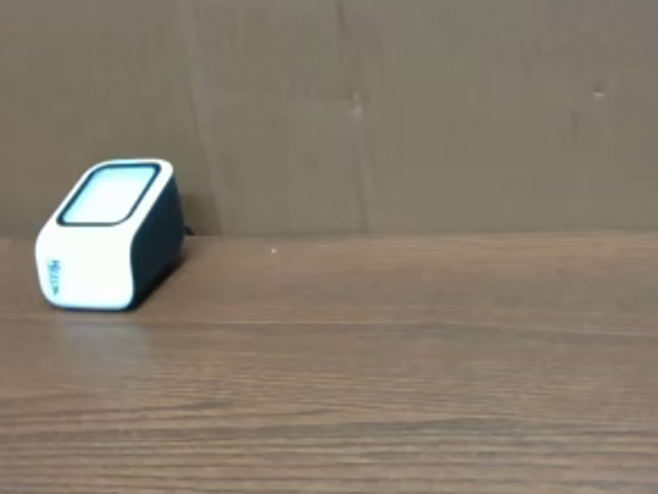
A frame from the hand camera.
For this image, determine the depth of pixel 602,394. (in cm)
Around 40.9 cm.
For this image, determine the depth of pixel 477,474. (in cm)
Around 36.4 cm.
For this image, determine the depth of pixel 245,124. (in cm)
Around 65.5 cm.
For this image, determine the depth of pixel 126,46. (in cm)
Around 65.6 cm.
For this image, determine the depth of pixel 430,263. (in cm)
Around 59.0 cm.
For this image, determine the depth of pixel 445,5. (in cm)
Around 56.5 cm.
